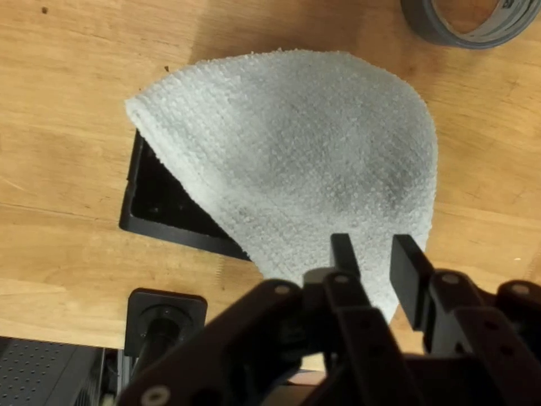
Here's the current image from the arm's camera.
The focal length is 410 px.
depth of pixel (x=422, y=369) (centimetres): 8.9
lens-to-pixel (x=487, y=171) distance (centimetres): 37.2
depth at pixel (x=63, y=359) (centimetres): 113.1
